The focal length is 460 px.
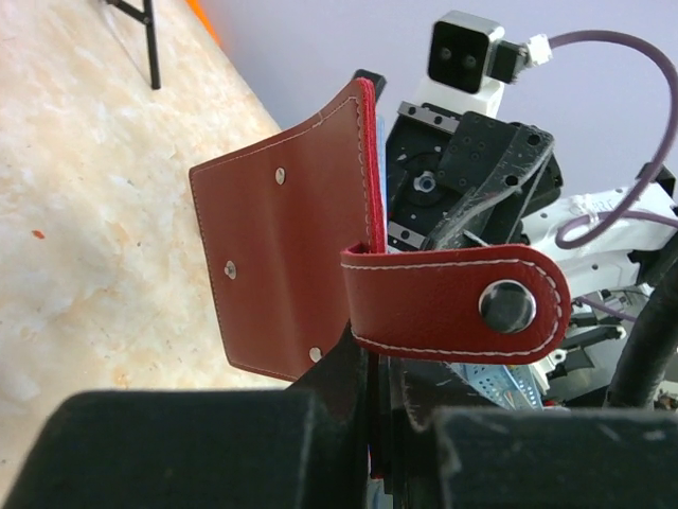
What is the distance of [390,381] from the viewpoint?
9.1 centimetres

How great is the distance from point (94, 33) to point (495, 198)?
42.3 centimetres

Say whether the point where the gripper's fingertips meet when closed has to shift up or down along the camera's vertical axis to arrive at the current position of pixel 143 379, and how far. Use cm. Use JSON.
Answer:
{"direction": "down", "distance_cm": 6.3}

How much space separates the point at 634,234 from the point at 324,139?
0.423 meters

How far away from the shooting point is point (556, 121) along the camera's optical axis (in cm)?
73.2

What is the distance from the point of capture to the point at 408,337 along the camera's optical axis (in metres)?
0.088

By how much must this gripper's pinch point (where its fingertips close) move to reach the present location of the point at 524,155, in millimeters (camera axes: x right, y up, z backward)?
(94, 78, -111)

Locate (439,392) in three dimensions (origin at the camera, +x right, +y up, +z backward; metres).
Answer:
(0.018, -0.025, -0.082)

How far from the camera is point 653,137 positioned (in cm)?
71.8

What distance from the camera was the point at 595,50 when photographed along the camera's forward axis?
66.5cm

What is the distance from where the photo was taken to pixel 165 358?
33.7 centimetres

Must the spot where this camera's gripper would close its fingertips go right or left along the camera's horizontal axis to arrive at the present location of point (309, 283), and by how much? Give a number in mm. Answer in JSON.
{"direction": "left", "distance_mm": 24}

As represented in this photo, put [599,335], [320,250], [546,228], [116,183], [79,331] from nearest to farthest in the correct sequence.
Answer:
[320,250] < [79,331] < [116,183] < [546,228] < [599,335]

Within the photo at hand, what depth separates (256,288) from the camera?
0.181 metres

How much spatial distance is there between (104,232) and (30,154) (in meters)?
0.068

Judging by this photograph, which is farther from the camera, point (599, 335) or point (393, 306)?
point (599, 335)

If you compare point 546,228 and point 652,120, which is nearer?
point 546,228

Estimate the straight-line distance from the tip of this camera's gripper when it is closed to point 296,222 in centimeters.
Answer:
4.1

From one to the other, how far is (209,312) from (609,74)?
691 mm

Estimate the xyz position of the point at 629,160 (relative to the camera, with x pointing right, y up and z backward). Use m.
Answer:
(0.504, 0.163, -0.744)

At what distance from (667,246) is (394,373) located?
1.576ft

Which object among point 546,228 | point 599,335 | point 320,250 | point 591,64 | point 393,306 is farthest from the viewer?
point 599,335

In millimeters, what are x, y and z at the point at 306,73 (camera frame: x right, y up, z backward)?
(-51, 295, -756)

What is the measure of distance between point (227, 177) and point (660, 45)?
0.756 m

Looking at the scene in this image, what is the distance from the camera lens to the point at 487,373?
0.884 m

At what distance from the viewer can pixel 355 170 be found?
119 millimetres

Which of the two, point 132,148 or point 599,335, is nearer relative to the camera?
point 132,148
